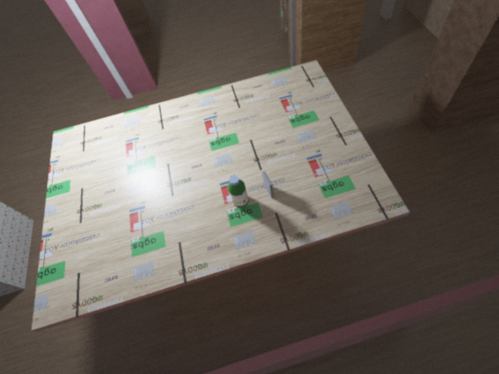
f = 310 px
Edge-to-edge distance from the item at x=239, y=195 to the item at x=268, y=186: 0.07 meters
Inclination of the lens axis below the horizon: 59 deg
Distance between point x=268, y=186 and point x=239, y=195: 0.10 meters
